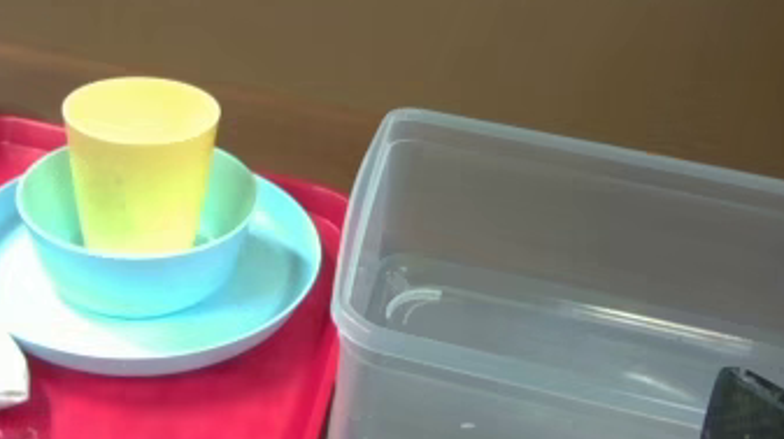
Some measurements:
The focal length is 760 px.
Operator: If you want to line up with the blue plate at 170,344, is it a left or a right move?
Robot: Should be left.
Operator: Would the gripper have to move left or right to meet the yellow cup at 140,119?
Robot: Left, I think.
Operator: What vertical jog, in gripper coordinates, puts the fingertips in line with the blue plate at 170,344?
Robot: The gripper's vertical error to the blue plate at 170,344, expressed in its own frame, is 162 millimetres down.
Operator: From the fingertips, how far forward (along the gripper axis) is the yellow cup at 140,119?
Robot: 268 millimetres along the approach axis.
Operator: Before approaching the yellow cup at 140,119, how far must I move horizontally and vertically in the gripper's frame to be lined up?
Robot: It's 101 millimetres left and 81 millimetres down in the gripper's frame.
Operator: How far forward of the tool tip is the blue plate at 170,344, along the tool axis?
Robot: Close to 198 millimetres.
